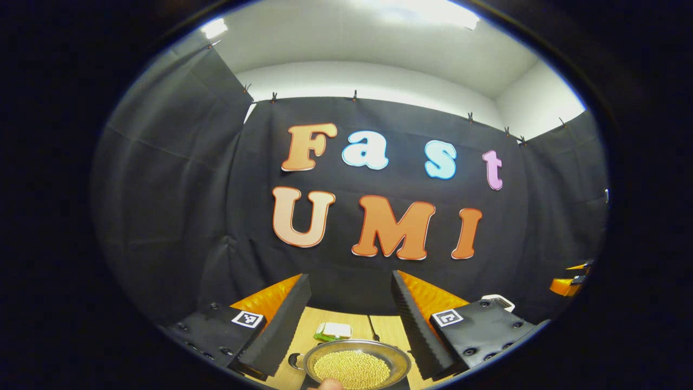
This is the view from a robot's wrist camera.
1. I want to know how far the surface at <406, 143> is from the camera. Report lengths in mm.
Approximately 842 mm.
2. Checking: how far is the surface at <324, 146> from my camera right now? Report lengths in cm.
Approximately 87.3 cm.
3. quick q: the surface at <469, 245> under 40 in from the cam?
Yes.
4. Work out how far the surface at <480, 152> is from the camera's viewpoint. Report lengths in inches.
Approximately 31.4 in.
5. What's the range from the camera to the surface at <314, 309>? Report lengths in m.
Approximately 0.720 m.
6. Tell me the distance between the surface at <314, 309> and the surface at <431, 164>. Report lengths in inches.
Approximately 41.4 in.
